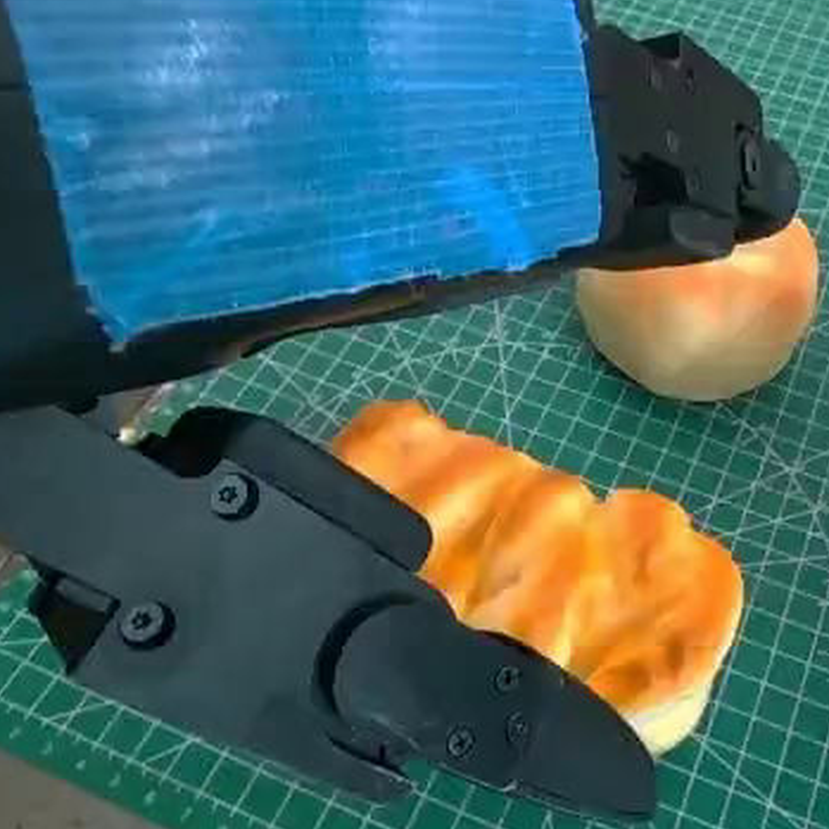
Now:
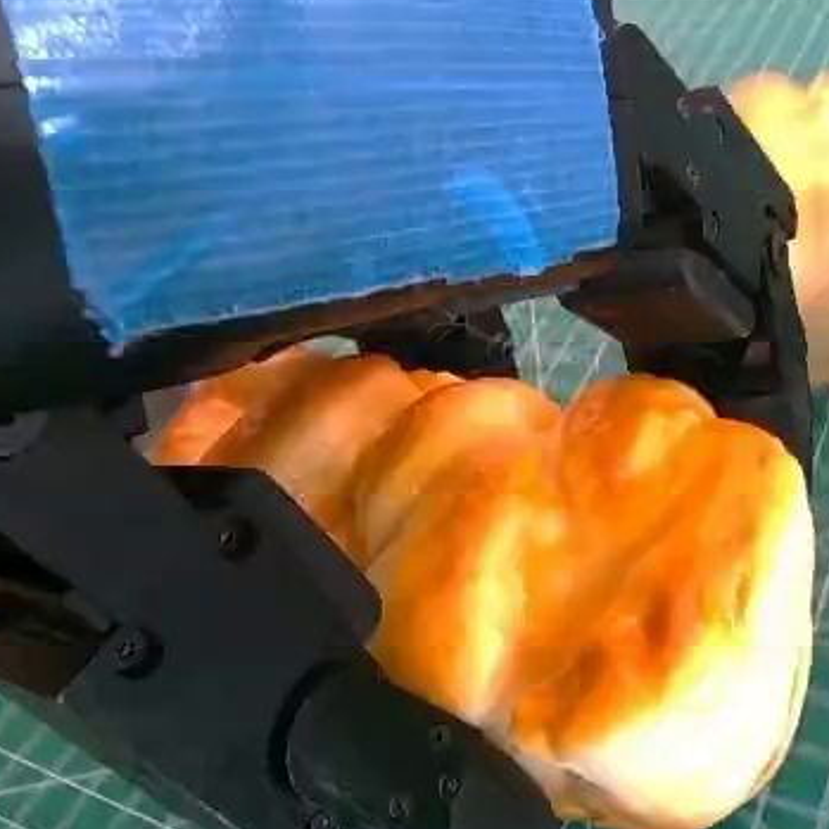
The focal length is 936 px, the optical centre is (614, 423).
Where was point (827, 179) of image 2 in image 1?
[736, 265]
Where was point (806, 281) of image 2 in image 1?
[715, 340]
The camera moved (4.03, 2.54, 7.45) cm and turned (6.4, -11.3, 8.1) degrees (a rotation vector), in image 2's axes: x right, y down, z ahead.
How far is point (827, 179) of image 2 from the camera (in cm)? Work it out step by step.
In image 1: (736, 265)
Lens distortion: small
Corrected for the turn = (736, 265) rotated by (-6.4, 11.3, -8.1) degrees = (910, 337)
Shift in y = 337 - 179 = 158 px
Pixels from centre = 337 - 423 = -86 px
Depth = (focal length * move down - pixels from centre * move ahead) / shift = (936 * 2.54 - (-86) * 7.45) / 158 = (2377.44 - (-640.7)) / 158 = 3018.14 / 158 = 19.1 cm
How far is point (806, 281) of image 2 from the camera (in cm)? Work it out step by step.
In image 1: (715, 340)
Lens distortion: small
Corrected for the turn = (715, 340) rotated by (-6.4, 11.3, -8.1) degrees = (901, 416)
Shift in y = 416 - 281 = 135 px
Pixels from centre = 416 - 423 = -7 px
Depth = (focal length * move down - pixels from centre * move ahead) / shift = (936 * 2.54 - (-7) * 7.45) / 135 = (2377.44 - (-52.15)) / 135 = 2429.59 / 135 = 18.0 cm
